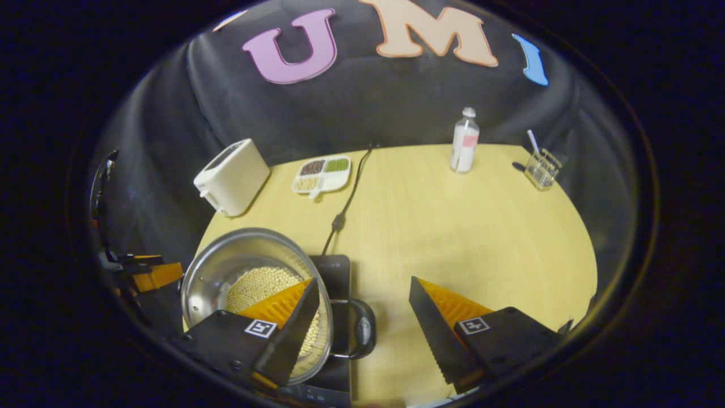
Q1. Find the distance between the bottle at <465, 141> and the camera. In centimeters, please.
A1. 35.8 cm

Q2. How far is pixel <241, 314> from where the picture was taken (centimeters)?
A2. 7.2 cm

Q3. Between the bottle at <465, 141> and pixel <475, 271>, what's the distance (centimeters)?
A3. 32.4 cm

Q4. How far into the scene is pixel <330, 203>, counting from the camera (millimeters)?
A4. 413 mm

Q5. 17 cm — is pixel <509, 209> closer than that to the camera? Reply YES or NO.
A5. NO

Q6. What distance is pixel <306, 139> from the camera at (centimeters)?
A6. 56.8 cm

